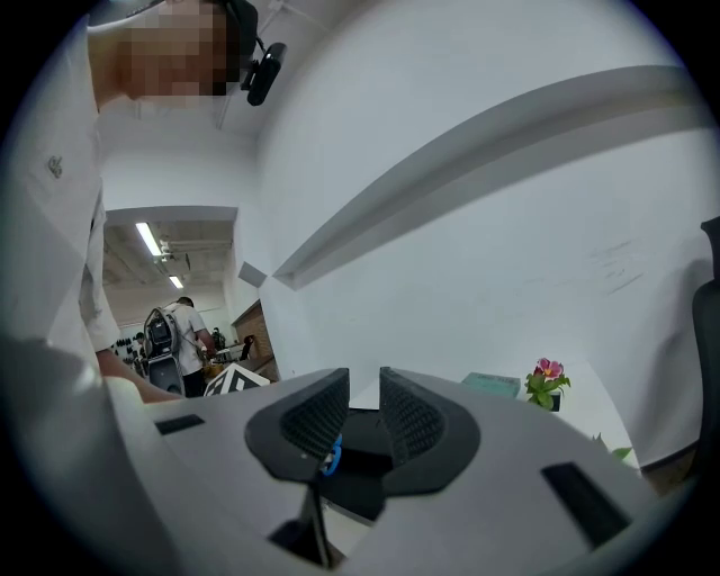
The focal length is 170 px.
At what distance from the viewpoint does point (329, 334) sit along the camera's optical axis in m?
1.013

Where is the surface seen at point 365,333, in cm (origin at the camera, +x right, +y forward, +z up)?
(1.4, 80.7, -23.0)

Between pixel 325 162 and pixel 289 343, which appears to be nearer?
pixel 325 162

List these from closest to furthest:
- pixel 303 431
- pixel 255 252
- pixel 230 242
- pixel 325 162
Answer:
pixel 303 431, pixel 325 162, pixel 255 252, pixel 230 242

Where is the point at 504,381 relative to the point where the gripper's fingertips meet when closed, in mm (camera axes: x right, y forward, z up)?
(411, 255, -219)

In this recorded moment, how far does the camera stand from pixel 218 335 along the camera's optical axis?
12.209 feet

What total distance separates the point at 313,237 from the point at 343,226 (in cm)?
15.4

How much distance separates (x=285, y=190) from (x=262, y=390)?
111.4 centimetres

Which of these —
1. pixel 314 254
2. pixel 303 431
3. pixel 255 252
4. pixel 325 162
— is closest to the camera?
pixel 303 431

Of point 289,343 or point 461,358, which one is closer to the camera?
point 461,358

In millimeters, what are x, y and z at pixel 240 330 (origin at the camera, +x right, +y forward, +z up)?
(-3035, 3640, -1094)

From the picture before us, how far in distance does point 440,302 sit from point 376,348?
38.0cm

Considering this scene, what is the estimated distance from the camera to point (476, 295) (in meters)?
0.469

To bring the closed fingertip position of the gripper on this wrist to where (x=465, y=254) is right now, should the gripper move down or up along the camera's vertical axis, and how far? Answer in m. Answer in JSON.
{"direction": "up", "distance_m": 0.151}

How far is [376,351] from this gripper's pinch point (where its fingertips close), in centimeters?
71.6

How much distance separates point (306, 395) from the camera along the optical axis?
0.233 ft

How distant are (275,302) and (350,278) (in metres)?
0.667

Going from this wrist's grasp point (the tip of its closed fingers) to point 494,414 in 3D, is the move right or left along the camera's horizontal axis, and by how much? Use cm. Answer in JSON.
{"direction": "right", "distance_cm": 6.0}

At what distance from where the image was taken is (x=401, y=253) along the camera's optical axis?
2.053ft

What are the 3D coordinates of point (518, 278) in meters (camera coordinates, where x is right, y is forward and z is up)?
(0.441, 0.383, 0.022)

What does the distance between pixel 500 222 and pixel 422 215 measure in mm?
250

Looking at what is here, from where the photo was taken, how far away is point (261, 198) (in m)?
1.207

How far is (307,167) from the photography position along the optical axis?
0.716 metres

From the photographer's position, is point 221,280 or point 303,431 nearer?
point 303,431

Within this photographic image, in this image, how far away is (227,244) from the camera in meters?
2.671

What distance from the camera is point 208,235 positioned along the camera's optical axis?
2423mm

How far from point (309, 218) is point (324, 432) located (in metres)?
0.793
